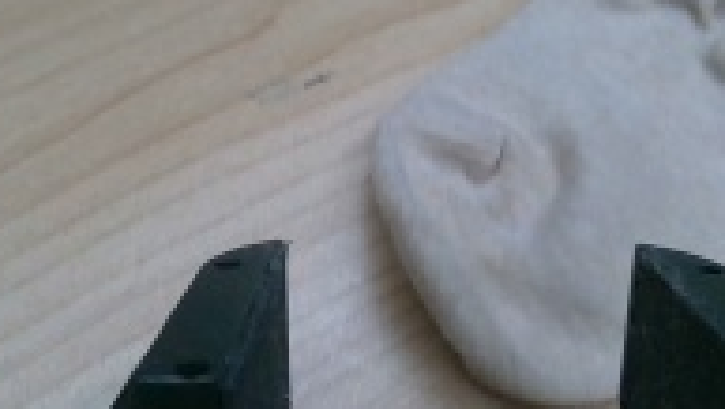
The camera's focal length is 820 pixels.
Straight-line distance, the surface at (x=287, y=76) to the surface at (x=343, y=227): 4 cm.
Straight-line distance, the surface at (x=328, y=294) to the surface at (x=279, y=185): 3 cm.
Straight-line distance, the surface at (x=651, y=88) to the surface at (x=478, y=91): 4 cm.
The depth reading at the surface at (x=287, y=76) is 18 cm.
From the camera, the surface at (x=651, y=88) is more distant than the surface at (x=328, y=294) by 4 cm.
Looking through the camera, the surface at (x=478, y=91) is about 18 cm away.
